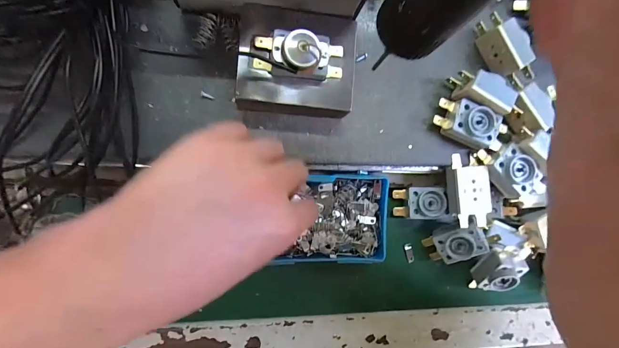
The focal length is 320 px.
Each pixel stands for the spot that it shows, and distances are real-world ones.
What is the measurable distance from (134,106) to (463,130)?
24.1cm

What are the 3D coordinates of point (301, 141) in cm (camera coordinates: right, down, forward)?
(-0.6, -2.5, 24.5)

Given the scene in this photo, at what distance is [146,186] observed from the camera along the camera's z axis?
0.146m

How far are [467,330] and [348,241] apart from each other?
14.6 cm

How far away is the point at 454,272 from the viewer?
0.976 ft

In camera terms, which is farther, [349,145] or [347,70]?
[349,145]

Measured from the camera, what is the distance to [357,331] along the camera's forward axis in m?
0.278

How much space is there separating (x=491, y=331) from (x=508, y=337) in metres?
0.017

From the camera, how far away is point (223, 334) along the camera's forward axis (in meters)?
0.258

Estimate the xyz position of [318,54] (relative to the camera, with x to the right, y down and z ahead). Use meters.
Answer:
(0.006, -0.077, 0.207)

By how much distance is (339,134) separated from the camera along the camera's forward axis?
25.1cm

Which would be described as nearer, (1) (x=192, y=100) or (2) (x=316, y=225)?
(1) (x=192, y=100)

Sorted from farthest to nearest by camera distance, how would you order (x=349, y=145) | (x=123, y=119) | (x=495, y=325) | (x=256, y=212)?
(x=495, y=325)
(x=349, y=145)
(x=123, y=119)
(x=256, y=212)

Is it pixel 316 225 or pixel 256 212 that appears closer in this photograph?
pixel 256 212

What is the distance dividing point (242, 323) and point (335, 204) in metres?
0.124

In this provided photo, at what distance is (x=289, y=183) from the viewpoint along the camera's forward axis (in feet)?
0.603

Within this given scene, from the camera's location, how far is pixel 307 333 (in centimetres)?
27.1

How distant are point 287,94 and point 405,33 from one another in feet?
0.303

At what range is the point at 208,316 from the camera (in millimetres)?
264

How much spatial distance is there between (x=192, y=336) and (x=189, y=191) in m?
0.164

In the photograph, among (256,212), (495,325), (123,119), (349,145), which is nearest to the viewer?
(256,212)

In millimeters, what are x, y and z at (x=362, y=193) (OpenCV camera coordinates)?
(44, 16, 267)

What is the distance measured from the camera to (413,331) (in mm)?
285
